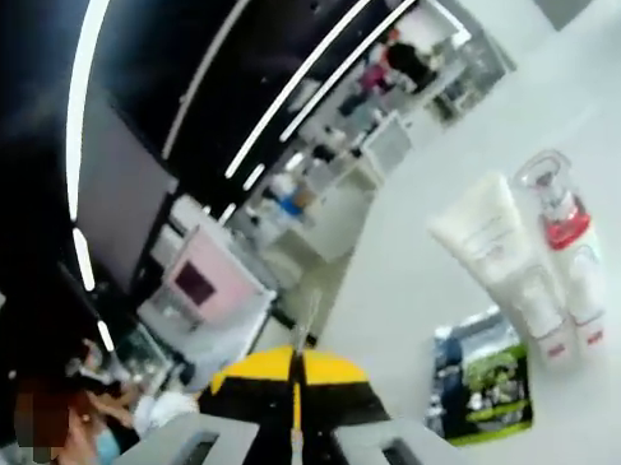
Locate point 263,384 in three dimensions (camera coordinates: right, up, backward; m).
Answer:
(-0.015, -0.049, -0.076)

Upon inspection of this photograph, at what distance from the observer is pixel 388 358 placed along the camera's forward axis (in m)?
0.356

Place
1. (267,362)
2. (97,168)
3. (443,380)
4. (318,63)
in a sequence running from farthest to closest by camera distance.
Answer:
1. (318,63)
2. (97,168)
3. (443,380)
4. (267,362)

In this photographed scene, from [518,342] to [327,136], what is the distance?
4574mm

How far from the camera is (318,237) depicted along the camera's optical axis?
294.9cm

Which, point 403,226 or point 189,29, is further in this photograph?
point 189,29

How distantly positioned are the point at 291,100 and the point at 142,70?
2.715 meters

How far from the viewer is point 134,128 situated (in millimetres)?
430

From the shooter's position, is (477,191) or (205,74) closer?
(477,191)

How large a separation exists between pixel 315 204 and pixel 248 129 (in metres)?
2.324

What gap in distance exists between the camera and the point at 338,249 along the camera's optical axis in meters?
2.968

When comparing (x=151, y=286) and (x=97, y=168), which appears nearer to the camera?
(x=97, y=168)

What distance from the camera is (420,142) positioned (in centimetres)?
206.8

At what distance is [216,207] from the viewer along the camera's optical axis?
485.6 cm

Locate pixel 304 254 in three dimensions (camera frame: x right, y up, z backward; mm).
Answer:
(-81, -282, -3505)

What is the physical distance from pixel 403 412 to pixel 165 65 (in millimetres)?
3089

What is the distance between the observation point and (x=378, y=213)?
35.40 inches

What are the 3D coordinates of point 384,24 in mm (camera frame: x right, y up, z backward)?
(1287, 3456, -3419)

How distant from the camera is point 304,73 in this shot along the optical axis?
12.750 ft

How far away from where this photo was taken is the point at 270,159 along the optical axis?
15.250 feet

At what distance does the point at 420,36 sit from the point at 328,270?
4.110 m

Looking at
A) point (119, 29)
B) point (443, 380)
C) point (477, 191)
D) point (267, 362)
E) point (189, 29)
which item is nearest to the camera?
point (267, 362)
